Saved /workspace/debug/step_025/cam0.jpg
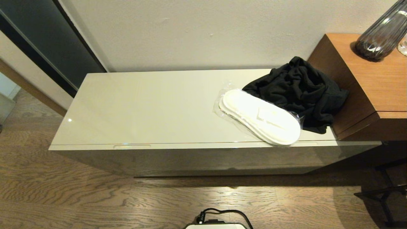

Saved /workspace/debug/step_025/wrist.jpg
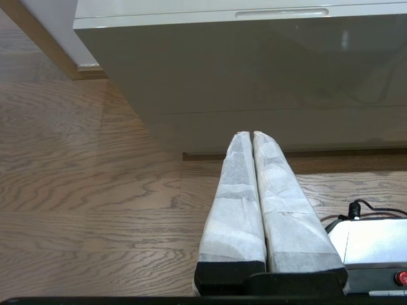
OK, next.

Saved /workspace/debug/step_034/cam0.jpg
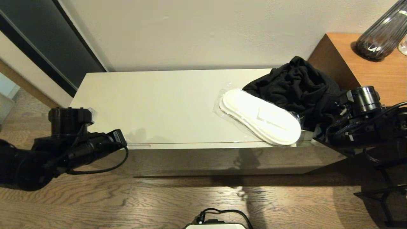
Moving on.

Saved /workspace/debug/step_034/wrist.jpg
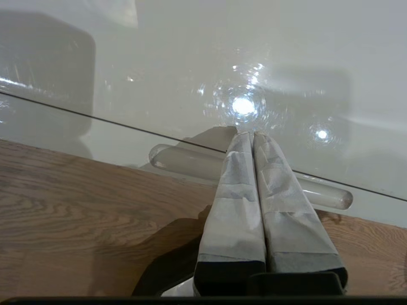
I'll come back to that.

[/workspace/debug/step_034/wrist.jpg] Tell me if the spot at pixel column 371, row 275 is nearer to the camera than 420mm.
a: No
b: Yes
a: No

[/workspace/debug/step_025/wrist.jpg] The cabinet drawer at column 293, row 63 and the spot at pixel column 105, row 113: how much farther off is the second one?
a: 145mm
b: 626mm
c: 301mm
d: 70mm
b: 626mm

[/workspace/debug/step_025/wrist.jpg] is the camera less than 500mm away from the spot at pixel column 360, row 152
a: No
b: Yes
a: No

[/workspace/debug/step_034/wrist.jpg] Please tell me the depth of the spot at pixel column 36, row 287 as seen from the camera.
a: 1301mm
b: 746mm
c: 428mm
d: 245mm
b: 746mm

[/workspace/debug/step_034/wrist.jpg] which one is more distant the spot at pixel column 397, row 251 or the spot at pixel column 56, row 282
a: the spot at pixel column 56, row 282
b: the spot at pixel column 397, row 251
b: the spot at pixel column 397, row 251

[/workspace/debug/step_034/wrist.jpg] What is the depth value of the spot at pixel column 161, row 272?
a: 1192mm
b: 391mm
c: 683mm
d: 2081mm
c: 683mm

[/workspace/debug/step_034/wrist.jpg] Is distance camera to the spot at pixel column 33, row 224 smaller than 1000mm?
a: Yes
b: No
a: Yes

